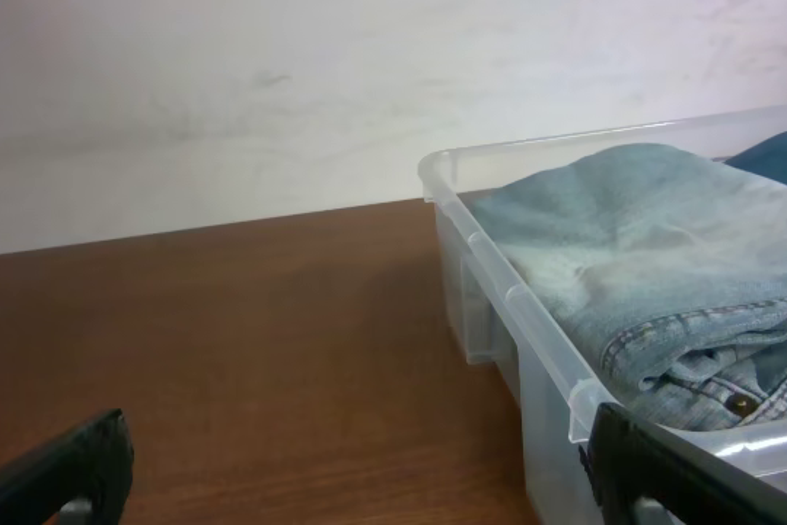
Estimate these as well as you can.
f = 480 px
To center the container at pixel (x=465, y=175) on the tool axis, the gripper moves 8.0 centimetres to the right and 2.9 centimetres down.
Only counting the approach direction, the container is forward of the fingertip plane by 29.5 centimetres.
